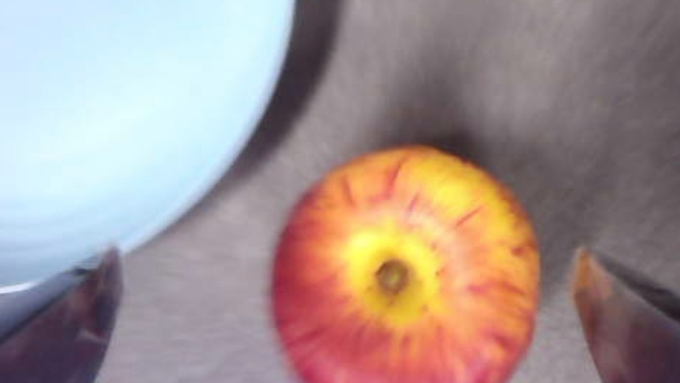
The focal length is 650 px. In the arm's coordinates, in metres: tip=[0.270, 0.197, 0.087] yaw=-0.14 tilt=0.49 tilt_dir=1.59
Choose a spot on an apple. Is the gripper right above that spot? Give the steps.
Apple: at (405, 280)
Where the gripper would land: (357, 260)
Gap right in the image: about 0.011 m
Gap up in the image: about -0.005 m
Image right, in the arm's axes = (cos(yaw), sin(yaw)) = (cos(-0.14), sin(-0.14)) = (0.990, -0.140)
Image up, in the arm's axes = (-sin(yaw), cos(yaw)) = (0.140, 0.990)
Move = gap right * image right + gap up * image up = 0.011 * (0.990, -0.140) + (-0.005) * (0.140, 0.990) = (0.010, -0.006) m
Target = tip + move = (0.270, 0.197) + (0.010, -0.006) = (0.280, 0.191) m
Length of the move = sqrt(0.010^2 + (-0.006)^2) = 0.012 m
Lined up (within 0.02 m)? 0.012 < 0.02, so yes
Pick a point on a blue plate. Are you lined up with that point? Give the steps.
Blue plate: at (50, 12)
Where the gripper would land: (357, 260)
Gap right in the image: about -0.112 m
Gap up in the image: about 0.079 m
Image right, in the arm's axes = (cos(yaw), sin(yaw)) = (cos(-0.14), sin(-0.14)) = (0.990, -0.140)
Image up, in the arm's axes = (-sin(yaw), cos(yaw)) = (0.140, 0.990)
Move = gap right * image right + gap up * image up = -0.112 * (0.990, -0.140) + 0.079 * (0.140, 0.990) = (-0.100, 0.094) m
Target = tip + move = (0.270, 0.197) + (-0.100, 0.094) = (0.170, 0.291) m
Length of the move = sqrt((-0.100)^2 + 0.094^2) = 0.137 m
Lined up (within 0.02 m)? 0.137 >= 0.02, so no
